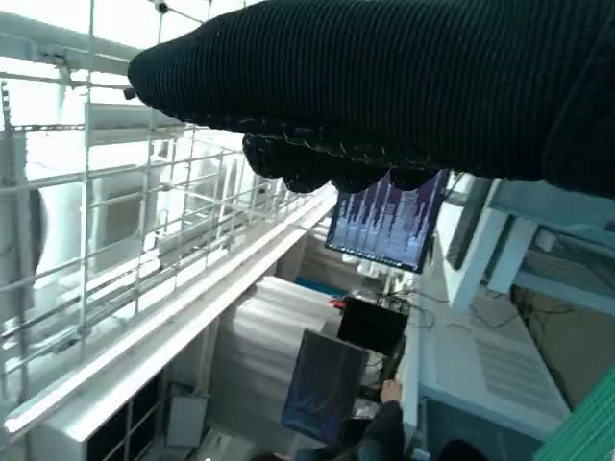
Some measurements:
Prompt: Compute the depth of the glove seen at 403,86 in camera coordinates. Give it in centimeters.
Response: Roughly 5.7 cm

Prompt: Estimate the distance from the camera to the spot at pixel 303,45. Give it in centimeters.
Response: Roughly 6.0 cm

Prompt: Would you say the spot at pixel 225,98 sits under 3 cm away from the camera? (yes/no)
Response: No

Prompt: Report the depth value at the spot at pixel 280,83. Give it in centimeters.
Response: Roughly 6.3 cm

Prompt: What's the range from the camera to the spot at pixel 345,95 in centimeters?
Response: Roughly 6.1 cm

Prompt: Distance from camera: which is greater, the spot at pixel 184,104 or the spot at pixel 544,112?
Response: The spot at pixel 184,104

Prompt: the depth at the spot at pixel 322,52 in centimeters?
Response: Roughly 5.9 cm

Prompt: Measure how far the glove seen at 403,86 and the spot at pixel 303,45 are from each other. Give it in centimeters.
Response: Roughly 1.7 cm

